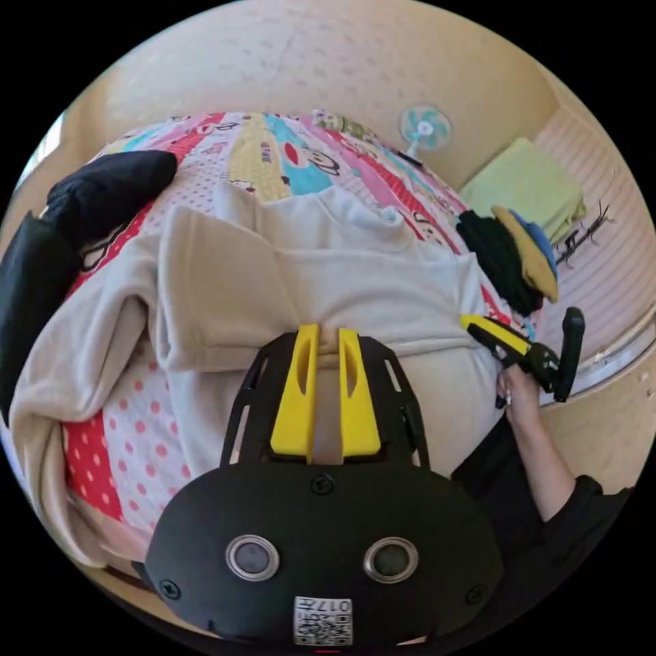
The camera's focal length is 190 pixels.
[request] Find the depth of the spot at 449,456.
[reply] 7.9 in.
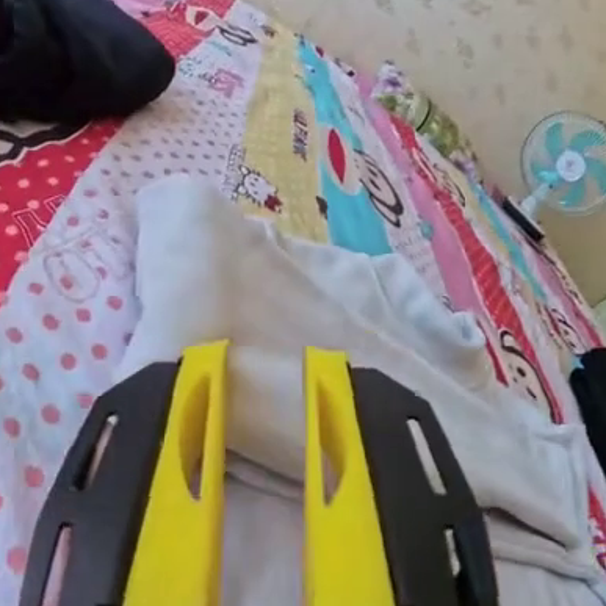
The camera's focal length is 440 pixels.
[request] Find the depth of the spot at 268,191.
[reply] 20.3 in.
